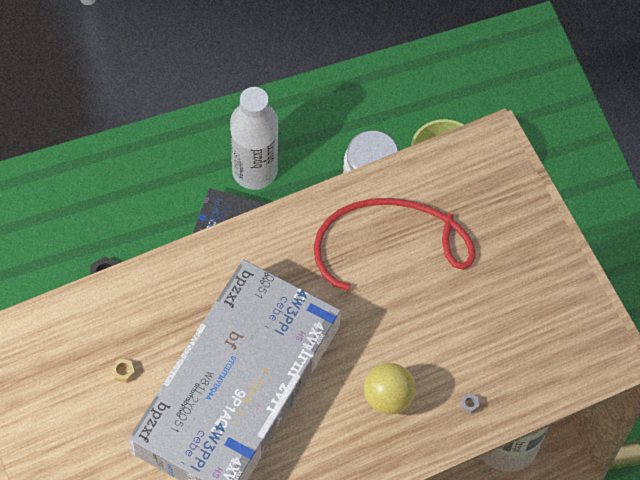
Q1. Find the distance between the box at [235, 379] and the camera. [m] Answer in a sentence.
A1. The distance from the camera to the box at [235, 379] comes out to 1.38 metres.

Q2. Is the bottle at [254, 140] or is the nut at [123, 377] the farther one from the camera? Answer in a sentence.
A2. Comparing the bottle at [254, 140] with the nut at [123, 377], the object at greater depth is the bottle.

Q3. Looking at this photo, what's the depth of pixel [248, 73], in m? Tell me briefly.
A3. Pixel [248, 73] has a depth from the camera of 3.01 metres.

Q4. What's the as-the-crow-flies distance from the nut at [123, 377] to pixel [269, 475], in m? Answer in a sentence.
A4. A straight line from the nut at [123, 377] to pixel [269, 475] would be 0.14 metres long.

Q5. does pixel [382, 382] exceed 1 metre in distance from the camera
(Y/N)
A5. Y.

Q6. Depth comparison between pixel [548, 130] and pixel [79, 57]: which is farther? Answer in a sentence.
A6. Between pixel [79, 57] and pixel [548, 130], the one that lies farther from the camera is pixel [79, 57].

Q7. Guess how far pixel [536, 375] is from the lens. [m] Tell me briefly.
A7. In camera coordinates, pixel [536, 375] has a depth of 1.43 metres.

Q8. Not the pixel distance, the real one: how far is the box at [235, 379] from the bottle at [254, 140], in m? Answer in a sentence.
A8. The estimated distance from the bottle at [254, 140] to the box at [235, 379] is 0.61 metres.

